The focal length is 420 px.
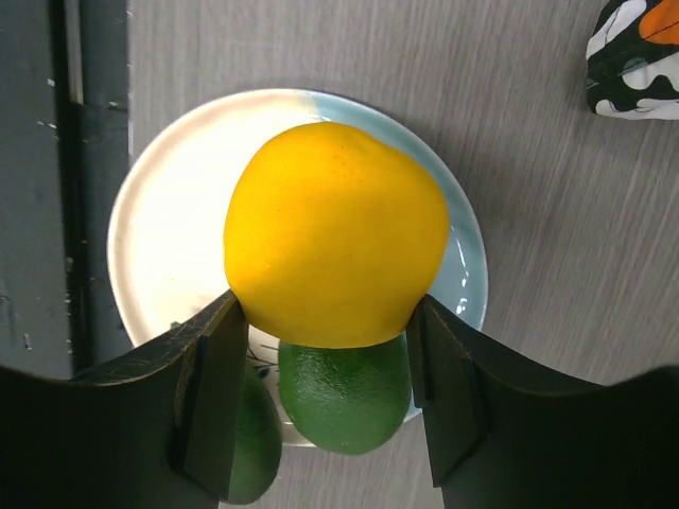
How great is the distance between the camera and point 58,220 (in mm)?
244

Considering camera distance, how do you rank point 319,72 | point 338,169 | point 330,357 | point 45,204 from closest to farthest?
point 338,169
point 330,357
point 319,72
point 45,204

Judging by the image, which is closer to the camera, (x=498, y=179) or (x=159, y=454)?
(x=159, y=454)

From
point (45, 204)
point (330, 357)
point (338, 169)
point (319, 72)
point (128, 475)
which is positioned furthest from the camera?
point (45, 204)

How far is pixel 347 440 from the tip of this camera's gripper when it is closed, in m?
0.07

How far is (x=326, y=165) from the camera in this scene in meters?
0.12

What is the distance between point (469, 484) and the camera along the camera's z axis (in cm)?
8.2

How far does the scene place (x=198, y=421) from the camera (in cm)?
8.5

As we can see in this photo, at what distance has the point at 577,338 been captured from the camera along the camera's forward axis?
230 mm

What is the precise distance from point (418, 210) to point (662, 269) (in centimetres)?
17.0

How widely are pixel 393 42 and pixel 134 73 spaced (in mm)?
133

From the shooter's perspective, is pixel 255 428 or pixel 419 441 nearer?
pixel 255 428

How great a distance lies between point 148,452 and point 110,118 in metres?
0.22

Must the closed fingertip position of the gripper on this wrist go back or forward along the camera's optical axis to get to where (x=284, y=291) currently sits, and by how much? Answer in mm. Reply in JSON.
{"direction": "back", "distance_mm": 25}

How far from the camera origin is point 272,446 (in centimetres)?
22.0

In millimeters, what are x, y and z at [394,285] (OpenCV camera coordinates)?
(16, 10, 128)

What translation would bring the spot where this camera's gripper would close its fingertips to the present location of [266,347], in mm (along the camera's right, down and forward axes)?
(-41, 37, 94)

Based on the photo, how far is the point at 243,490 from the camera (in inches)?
8.42

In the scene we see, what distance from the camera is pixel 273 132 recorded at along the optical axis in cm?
20.5

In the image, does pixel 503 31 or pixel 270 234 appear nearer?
pixel 270 234

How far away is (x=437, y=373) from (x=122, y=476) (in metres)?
0.07

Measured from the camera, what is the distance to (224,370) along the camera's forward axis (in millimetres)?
101

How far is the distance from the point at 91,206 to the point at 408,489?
27.3 centimetres

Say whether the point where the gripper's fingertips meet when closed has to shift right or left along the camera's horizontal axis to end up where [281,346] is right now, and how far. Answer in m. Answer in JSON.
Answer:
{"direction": "left", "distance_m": 0.025}

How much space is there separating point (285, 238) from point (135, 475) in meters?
0.07

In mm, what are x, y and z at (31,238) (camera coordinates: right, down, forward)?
(-188, -10, 249)

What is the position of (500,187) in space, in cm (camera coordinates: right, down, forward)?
(8.0, -3.4, 20.9)
